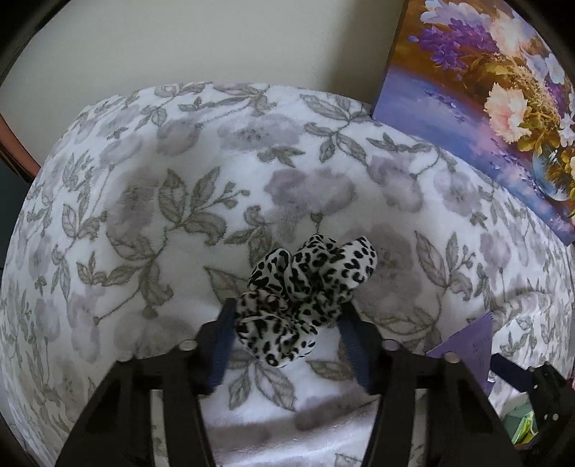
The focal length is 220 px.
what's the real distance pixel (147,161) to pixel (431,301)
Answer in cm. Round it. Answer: 28
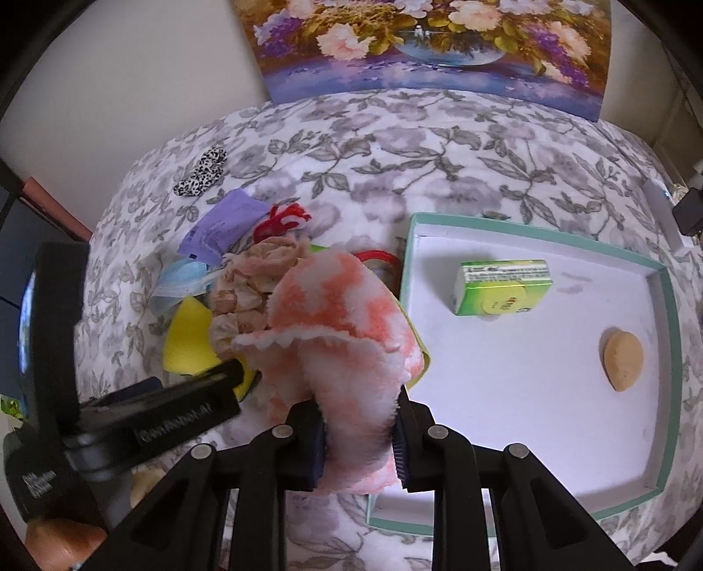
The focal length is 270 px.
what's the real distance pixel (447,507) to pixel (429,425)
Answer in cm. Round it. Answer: 4
